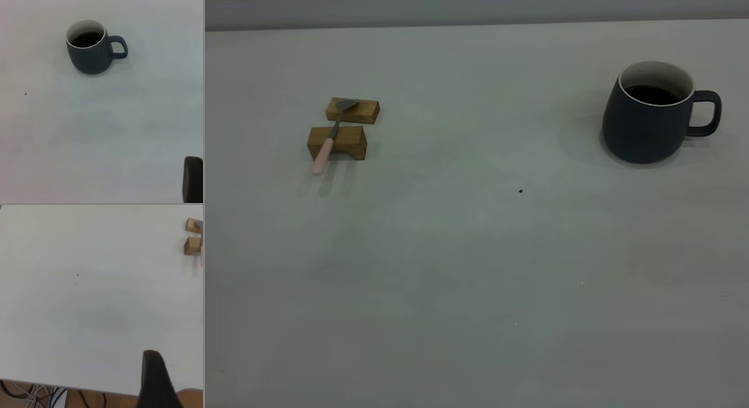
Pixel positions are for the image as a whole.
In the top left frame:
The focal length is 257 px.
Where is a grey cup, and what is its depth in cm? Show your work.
Location: (89, 53)
Endpoints: (78, 21), (108, 67)
Size in the image = √((108 - 78)² + (67 - 21)²) = 55 px
Physical size ≈ 11.6 cm
Depth = focal length × physical size / size in the image = 257 × 11.6 / 55 = 54.2 cm
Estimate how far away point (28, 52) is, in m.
0.62
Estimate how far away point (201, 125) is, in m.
0.51
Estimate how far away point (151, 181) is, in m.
0.46
